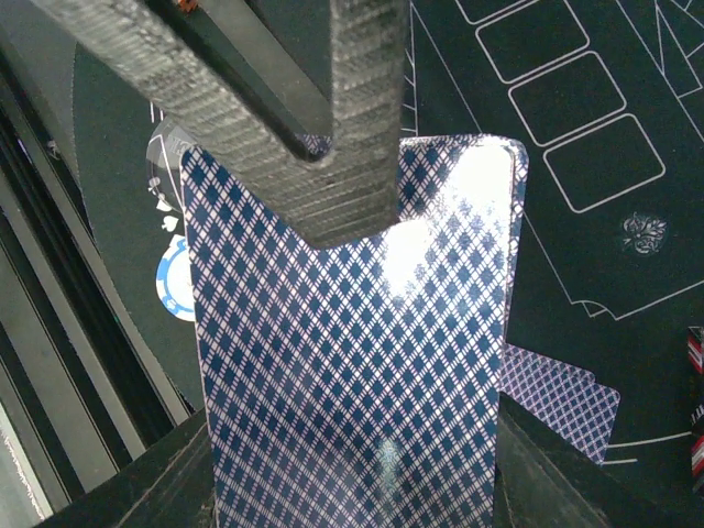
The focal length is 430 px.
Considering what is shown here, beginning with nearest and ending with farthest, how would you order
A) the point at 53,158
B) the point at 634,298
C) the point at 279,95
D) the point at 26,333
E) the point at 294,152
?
1. the point at 294,152
2. the point at 279,95
3. the point at 634,298
4. the point at 26,333
5. the point at 53,158

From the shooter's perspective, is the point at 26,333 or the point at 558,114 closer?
the point at 558,114

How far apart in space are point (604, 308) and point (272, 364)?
0.566 ft

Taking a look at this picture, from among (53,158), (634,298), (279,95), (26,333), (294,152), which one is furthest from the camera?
(53,158)

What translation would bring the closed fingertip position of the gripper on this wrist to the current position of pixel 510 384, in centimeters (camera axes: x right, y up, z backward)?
(6.9, -1.9, -9.2)

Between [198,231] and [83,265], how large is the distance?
0.208m

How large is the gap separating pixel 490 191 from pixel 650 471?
18.4cm

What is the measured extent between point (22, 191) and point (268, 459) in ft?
0.817

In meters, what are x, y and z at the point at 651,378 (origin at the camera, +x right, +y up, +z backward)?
(0.132, -0.049, -0.185)

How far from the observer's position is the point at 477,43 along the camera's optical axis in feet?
0.692

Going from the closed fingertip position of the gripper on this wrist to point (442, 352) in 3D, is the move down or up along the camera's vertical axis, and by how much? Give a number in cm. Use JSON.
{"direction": "up", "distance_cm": 1.9}

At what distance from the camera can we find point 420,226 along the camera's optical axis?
69mm

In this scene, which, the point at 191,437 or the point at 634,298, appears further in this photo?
the point at 634,298

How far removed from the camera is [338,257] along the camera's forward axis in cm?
7.1

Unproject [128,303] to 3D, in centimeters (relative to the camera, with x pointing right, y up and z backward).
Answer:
(-11.2, -1.9, -21.9)

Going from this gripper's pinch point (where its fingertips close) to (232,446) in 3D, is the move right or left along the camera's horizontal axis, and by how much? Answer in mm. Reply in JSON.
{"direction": "left", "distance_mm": 21}

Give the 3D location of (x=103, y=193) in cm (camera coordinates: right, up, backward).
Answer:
(-13.0, 3.8, -22.7)

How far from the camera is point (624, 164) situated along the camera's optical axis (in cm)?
19.6

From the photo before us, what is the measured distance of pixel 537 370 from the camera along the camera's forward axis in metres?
0.189

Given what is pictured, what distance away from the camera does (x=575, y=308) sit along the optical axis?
192 millimetres

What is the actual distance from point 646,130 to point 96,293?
0.953ft

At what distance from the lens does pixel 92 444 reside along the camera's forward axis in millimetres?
215

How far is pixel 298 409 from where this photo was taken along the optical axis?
0.076m

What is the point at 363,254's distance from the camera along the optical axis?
71 mm

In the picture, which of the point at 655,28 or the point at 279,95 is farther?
the point at 655,28

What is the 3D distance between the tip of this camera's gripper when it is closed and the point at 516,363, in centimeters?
11.9

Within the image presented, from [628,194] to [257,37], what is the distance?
6.82 inches
